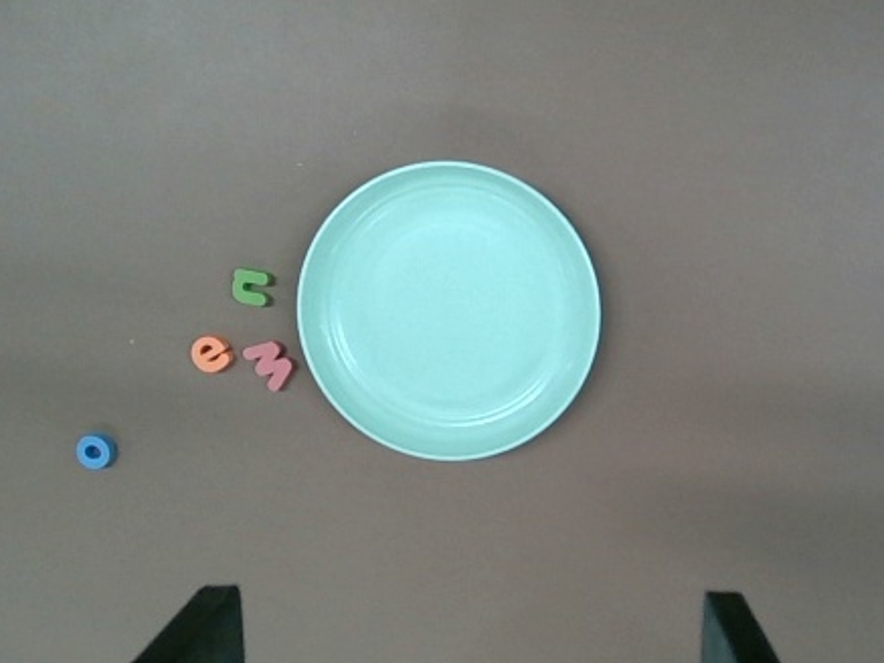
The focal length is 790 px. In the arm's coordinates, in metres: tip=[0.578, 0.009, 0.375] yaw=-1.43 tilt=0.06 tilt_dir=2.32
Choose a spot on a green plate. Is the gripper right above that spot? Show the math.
Green plate: pixel (448, 292)
Going straight down, the gripper lands at: (534, 331)
Offset right in the picture ≈ -0.058 m
Offset up in the picture ≈ 0.027 m
Picture right, in the arm's axes = (cos(yaw), sin(yaw)) = (cos(-1.43), sin(-1.43)) = (0.140, -0.990)
Picture up, in the arm's axes = (-sin(yaw), cos(yaw)) = (0.990, 0.140)
Move = offset right × picture right + offset up × picture up = -0.058 × (0.140, -0.990) + 0.027 × (0.990, 0.140) = (0.019, 0.061) m
New position = tip + move = (0.578, 0.009) + (0.019, 0.061) = (0.597, 0.070) m
Distance to move = √(0.019² + 0.061²) = 0.064 m
Lined up (within 0.02 m)? 0.064 ≥ 0.02, so no
